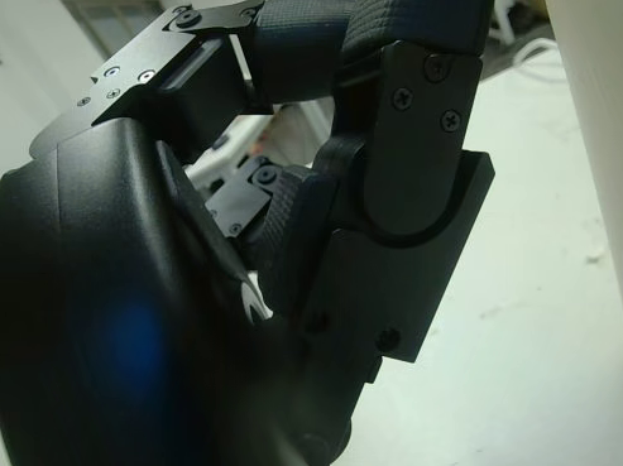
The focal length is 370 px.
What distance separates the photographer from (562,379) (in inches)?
7.69

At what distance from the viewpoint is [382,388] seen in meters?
0.24

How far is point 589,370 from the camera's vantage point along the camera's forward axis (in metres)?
0.19

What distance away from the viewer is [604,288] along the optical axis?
22.3 cm

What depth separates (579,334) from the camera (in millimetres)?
209

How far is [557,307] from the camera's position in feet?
0.75

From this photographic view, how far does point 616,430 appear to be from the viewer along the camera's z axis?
0.555ft

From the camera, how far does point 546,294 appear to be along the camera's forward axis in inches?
9.33

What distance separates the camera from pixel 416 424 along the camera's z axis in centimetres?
21.1
